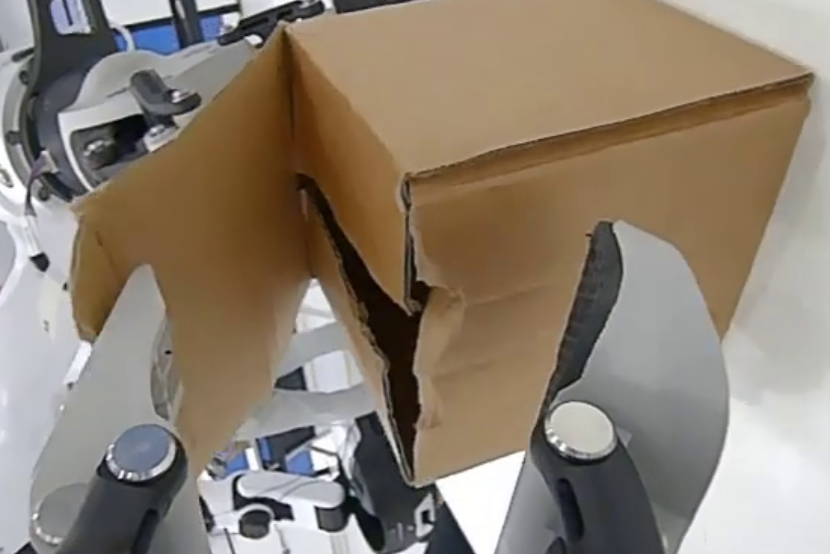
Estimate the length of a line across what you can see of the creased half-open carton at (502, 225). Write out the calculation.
Actual size ≈ 13.3 cm
Endpoints: (72, 301), (782, 177)
Size in pixels = √((782 - 72)² + (301 - 177)²) = 721 px
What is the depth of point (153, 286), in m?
0.122
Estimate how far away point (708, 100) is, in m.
0.124
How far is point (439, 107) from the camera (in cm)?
12.6
